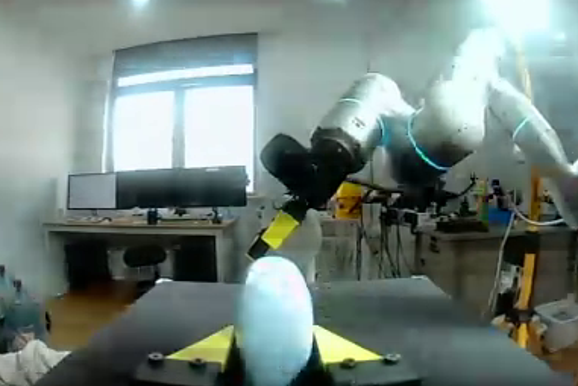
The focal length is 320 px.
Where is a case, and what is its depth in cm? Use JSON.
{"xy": [273, 333], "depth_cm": 9.5}
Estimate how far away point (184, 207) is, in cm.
256.5
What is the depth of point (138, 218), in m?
2.449
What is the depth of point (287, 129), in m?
2.812
